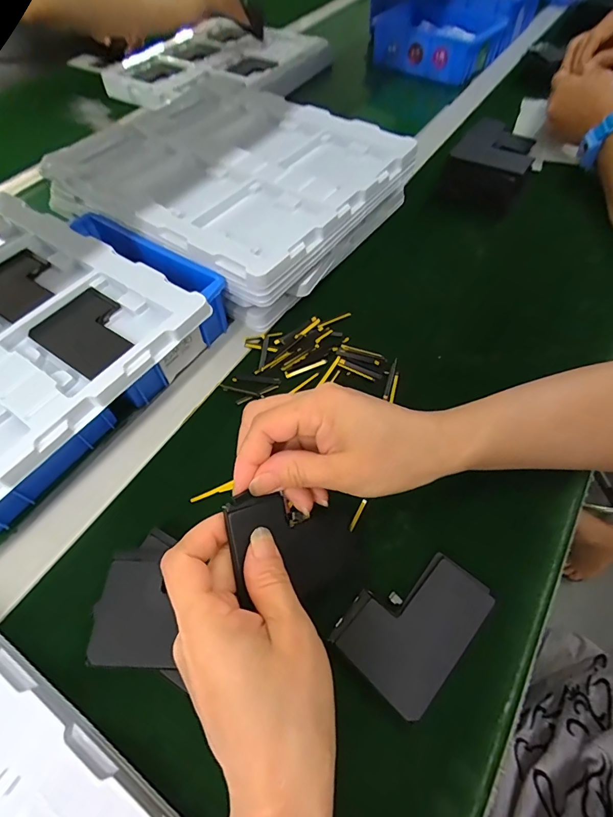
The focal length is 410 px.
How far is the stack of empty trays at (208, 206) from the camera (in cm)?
48.7
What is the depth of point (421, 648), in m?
0.254
